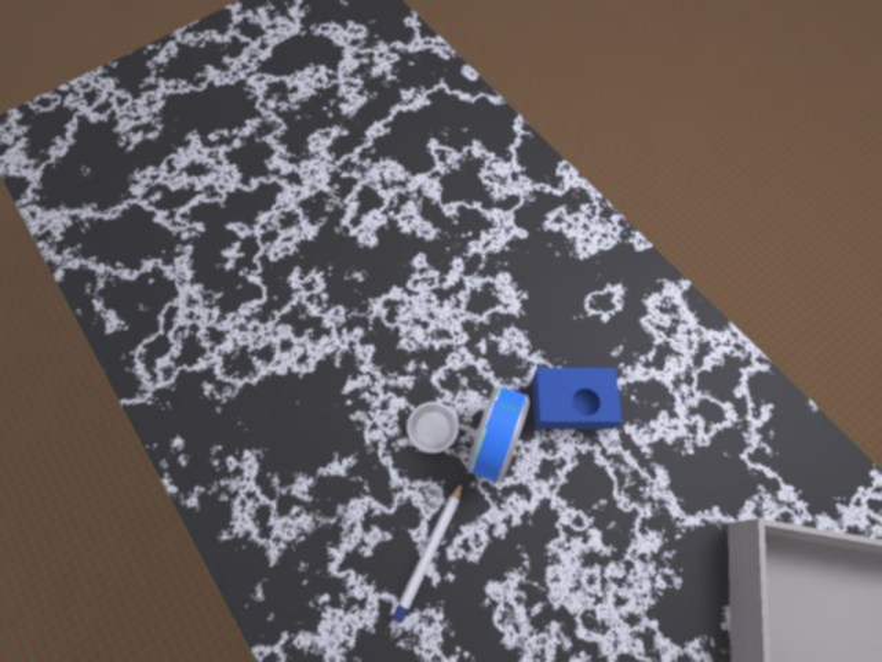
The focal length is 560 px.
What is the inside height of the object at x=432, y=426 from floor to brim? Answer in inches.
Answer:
0.3 inches
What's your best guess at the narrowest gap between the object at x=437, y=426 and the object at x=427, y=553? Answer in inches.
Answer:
1.4 inches
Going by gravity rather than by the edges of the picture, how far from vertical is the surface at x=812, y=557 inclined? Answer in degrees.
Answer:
90 deg
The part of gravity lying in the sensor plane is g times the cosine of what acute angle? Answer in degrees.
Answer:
68 deg
